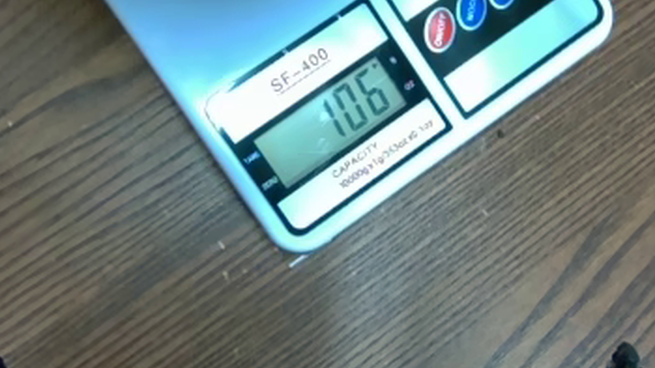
Q1. What's the depth of the spot at (x=491, y=296) in this frame?
A: 49.3 centimetres B: 106.6 centimetres C: 22.8 centimetres D: 10.5 centimetres
A1. C

Q2. Please report the distance between the lens and the spot at (x=433, y=79).
A: 21.4 centimetres B: 46.1 centimetres C: 4.7 centimetres D: 10.0 centimetres
A2. A

Q3. Tell me how far into the scene the spot at (x=184, y=301) sits, measured from the camera.
A: 36.1 centimetres B: 21.6 centimetres C: 60.2 centimetres
A3. B

Q4. depth from camera for the spot at (x=539, y=311)
A: 42.1 centimetres B: 22.9 centimetres
A4. B

Q5. Say the depth of the spot at (x=519, y=297).
A: 22.9 centimetres B: 36.8 centimetres
A5. A

Q6. How far away from the viewer does the spot at (x=423, y=292) sit?
A: 38.2 centimetres B: 109.8 centimetres C: 22.5 centimetres D: 64.8 centimetres
A6. C

Q7. What's the distance to the spot at (x=307, y=352) from the camera position?
A: 12.2 centimetres B: 6.8 centimetres C: 39.4 centimetres D: 21.9 centimetres
A7. D

